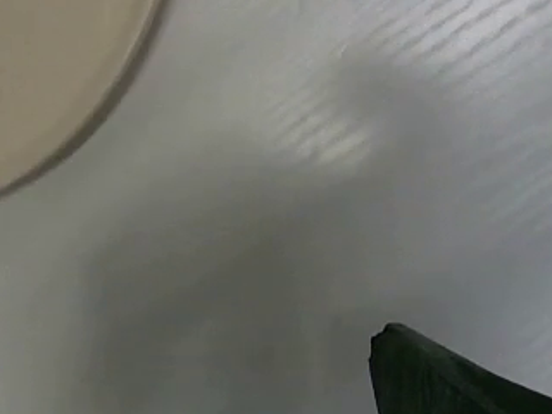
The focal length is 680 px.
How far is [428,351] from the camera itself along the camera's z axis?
12.6 centimetres

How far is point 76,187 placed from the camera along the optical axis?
0.207 m

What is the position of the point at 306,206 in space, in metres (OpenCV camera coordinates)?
(0.008, 0.000, 0.198)

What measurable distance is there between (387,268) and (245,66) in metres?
0.070

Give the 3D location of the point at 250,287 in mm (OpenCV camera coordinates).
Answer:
(-8, 24, 203)

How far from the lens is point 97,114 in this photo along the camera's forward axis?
202mm

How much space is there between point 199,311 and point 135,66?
7.6 centimetres

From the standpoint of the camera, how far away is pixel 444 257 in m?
0.194

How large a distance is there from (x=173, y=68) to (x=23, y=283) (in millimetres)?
86

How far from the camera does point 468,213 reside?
0.628ft

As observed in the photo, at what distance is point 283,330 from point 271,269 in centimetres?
1.9

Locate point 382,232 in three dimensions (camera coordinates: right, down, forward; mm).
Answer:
(29, 7, 195)

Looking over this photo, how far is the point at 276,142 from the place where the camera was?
197 mm

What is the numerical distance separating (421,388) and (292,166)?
9.0cm

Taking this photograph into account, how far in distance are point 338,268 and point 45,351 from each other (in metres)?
0.100

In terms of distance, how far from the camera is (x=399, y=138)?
19.2 centimetres

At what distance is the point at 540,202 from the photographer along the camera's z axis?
7.41 inches

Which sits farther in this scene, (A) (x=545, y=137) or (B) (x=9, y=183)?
(B) (x=9, y=183)

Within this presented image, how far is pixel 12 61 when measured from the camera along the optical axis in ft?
0.664
